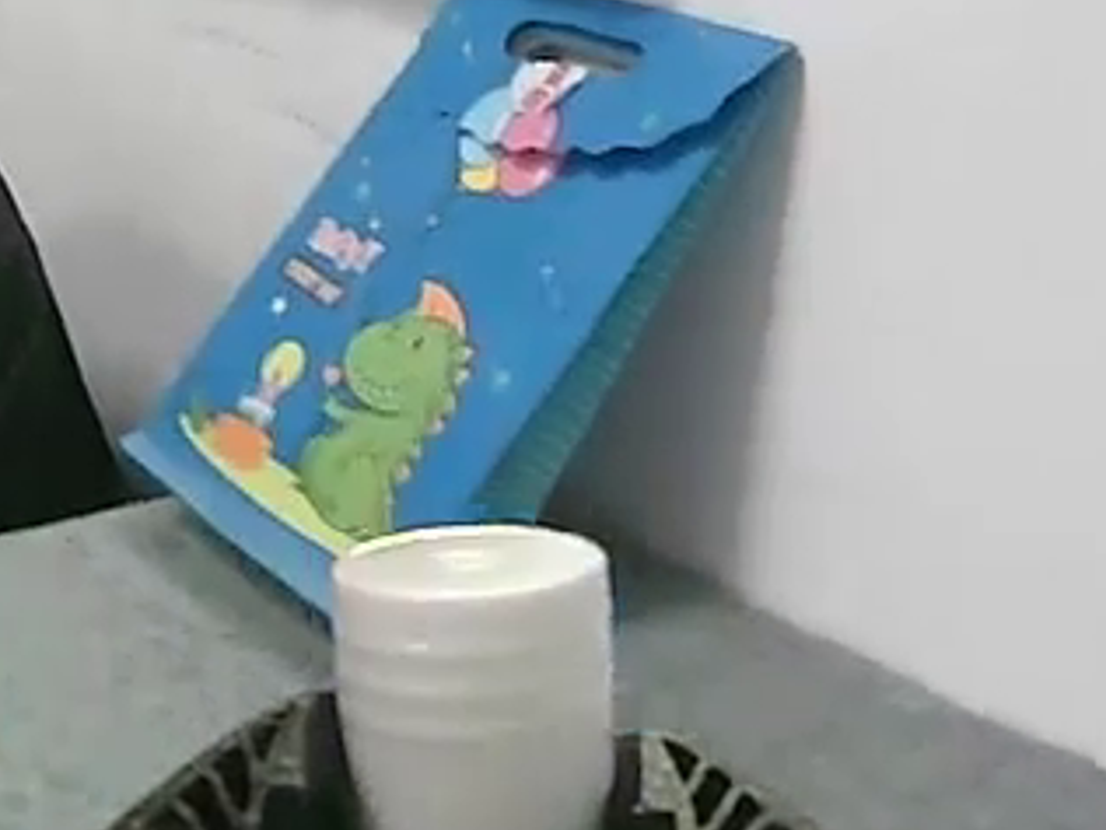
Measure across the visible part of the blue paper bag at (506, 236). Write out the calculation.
Actual size ≈ 28.9 cm
Opposite edges: (264, 569), (671, 12)
Size in the image = √((671 − 264)² + (569 − 12)²) = 690 px
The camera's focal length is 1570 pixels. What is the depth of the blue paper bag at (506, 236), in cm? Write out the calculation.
Distance from the camera = focal length × actual size / size in the image = 1570 × 28.9 / 690 = 65.8 cm
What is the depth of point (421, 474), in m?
0.641
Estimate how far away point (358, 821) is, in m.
0.120
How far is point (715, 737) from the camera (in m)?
0.522
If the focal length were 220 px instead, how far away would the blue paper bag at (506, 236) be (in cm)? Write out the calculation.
Distance from the camera = focal length × actual size / size in the image = 220 × 28.9 / 690 = 9.2 cm
